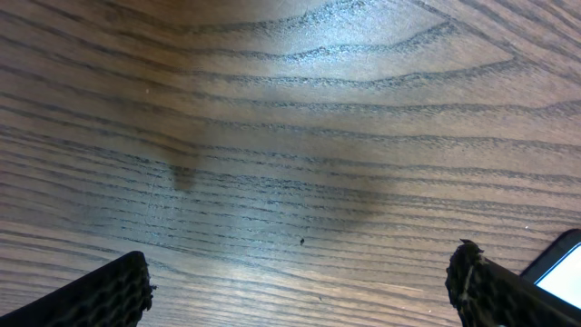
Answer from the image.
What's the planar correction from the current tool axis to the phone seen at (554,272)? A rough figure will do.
Right: 15 centimeters, then down: 5 centimeters.
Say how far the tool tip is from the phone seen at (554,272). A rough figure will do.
Roughly 16 centimeters.
